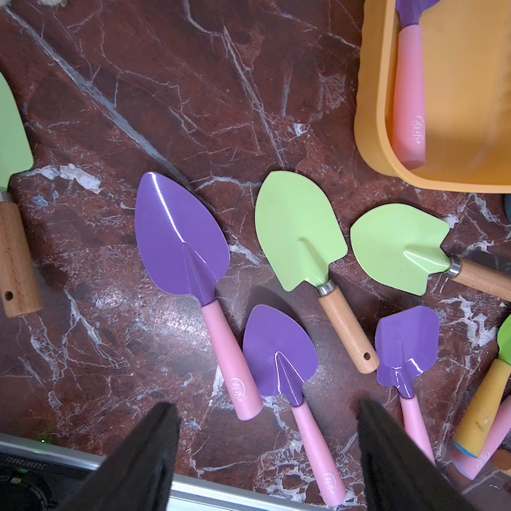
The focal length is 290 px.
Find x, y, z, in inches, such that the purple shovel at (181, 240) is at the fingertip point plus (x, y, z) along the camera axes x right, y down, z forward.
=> (-2.8, -2.4, 5.8)
